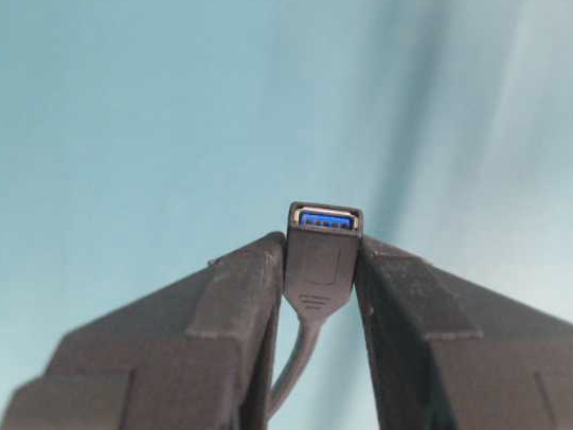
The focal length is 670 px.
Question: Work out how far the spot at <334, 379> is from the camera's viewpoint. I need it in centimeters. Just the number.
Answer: 36.8

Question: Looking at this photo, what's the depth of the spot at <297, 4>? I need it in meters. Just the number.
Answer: 0.338

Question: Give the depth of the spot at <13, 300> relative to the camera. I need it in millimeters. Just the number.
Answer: 332

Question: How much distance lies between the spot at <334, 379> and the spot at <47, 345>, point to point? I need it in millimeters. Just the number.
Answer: 151

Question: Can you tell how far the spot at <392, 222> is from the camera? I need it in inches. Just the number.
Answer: 14.3

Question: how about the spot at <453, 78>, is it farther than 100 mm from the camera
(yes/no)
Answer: yes

